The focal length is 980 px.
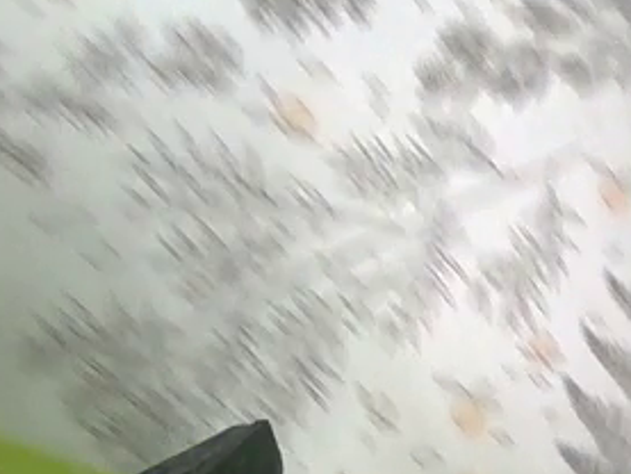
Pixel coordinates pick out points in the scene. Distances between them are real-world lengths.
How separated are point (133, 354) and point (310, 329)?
0.04 metres

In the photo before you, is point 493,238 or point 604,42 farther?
point 604,42

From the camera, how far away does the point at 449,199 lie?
28.8 centimetres

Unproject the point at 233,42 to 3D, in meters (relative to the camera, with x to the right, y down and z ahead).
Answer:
(-0.019, -0.050, 0.271)

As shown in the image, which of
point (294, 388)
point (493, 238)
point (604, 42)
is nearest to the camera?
point (294, 388)

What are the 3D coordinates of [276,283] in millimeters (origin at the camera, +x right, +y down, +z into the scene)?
(-9, 12, 267)

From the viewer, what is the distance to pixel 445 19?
0.29m

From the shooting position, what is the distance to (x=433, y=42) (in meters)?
0.29

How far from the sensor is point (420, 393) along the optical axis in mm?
278

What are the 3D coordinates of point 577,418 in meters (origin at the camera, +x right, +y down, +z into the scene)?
(0.081, 0.056, 0.295)

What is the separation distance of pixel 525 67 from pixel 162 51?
10.7 centimetres

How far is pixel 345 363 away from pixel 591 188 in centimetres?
10.0

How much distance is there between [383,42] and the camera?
0.938 ft

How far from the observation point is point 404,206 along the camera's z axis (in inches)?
11.12

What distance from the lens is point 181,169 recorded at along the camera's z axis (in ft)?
0.86

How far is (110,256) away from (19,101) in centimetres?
4.0

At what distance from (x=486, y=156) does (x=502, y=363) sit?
62 millimetres

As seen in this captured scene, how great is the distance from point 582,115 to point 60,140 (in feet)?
0.50

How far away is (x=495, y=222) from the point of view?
292 millimetres

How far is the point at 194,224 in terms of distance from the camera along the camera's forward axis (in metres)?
0.26

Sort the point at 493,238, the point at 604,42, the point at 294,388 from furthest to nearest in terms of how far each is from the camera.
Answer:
the point at 604,42, the point at 493,238, the point at 294,388
